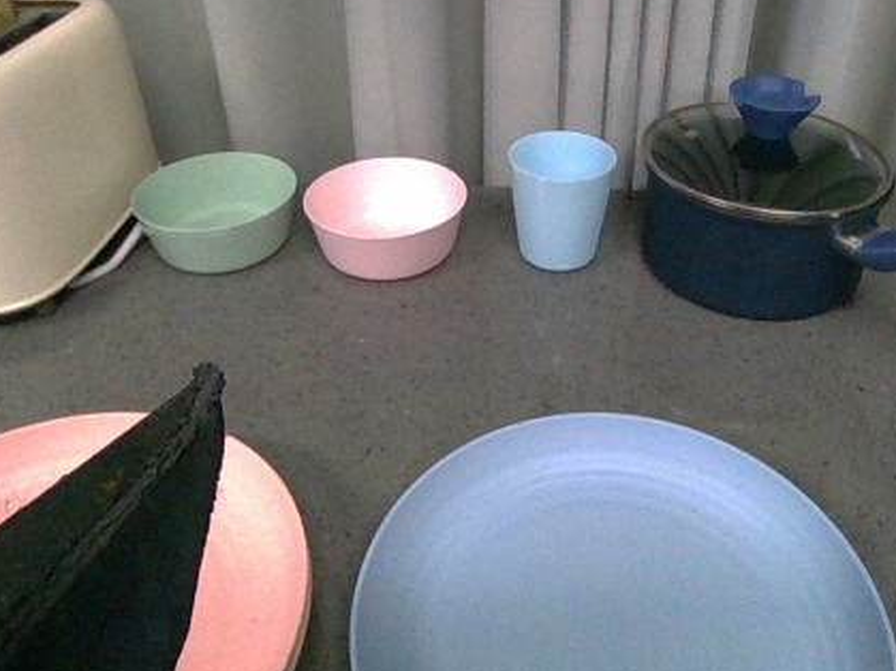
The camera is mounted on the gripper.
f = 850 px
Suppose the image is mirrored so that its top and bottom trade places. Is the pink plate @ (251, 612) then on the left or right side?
Left
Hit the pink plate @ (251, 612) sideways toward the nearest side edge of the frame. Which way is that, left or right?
Left
